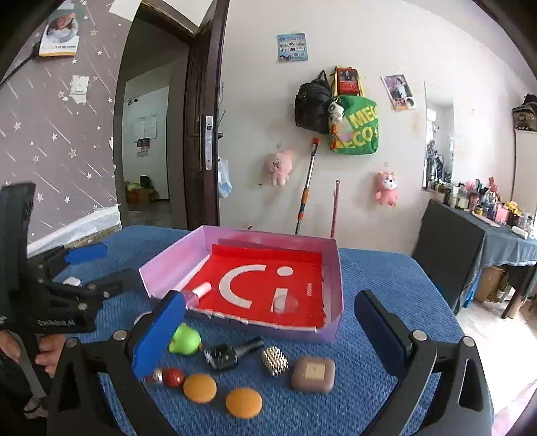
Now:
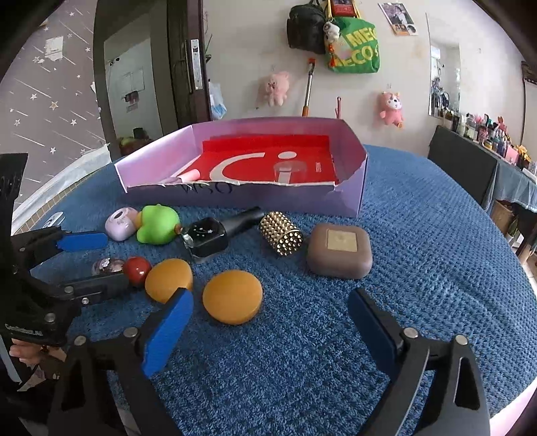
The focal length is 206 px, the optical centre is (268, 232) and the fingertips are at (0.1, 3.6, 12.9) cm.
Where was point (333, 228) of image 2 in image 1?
[311, 360]
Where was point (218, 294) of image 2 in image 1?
[236, 402]
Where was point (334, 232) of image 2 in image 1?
[311, 364]
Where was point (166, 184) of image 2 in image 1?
[189, 308]
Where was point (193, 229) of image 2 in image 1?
[214, 353]
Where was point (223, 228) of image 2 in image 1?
[235, 354]
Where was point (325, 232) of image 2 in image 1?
[304, 365]
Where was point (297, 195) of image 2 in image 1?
[289, 333]
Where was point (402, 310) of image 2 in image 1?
[349, 412]
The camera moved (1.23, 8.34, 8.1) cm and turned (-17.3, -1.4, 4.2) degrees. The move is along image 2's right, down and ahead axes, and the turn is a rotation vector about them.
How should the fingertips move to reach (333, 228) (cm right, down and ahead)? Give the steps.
Match in image 1: (311, 360)
Lens distortion: too large to triangulate
Estimated depth ≈ 15.8 cm
Right of the camera = (x - centre x) * depth / focal length = (333 - 268) * 15.8 / 206 = 5.0 cm
Down from the camera = (y - centre y) * depth / focal length = (228 - 232) * 15.8 / 206 = -0.3 cm
Offset = (right, down, depth) - fingertips = (5.0, -0.3, 15.8) - (0.1, 3.6, 12.9) = (4.9, -3.9, 2.9) cm
Would closing now pinch that exact spot? no
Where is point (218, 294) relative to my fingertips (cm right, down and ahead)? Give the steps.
Match in image 1: (236, 402)
Lens distortion: too large to triangulate
Estimated depth ≈ 11.9 cm
Right of the camera ≈ -3.0 cm
Down from the camera ≈ 3.8 cm
Offset = (right, down, depth) - fingertips = (-3.0, 3.8, 11.9) - (0.1, 3.6, 12.9) = (-3.1, 0.2, -1.0) cm
Would closing now pinch that exact spot? maybe
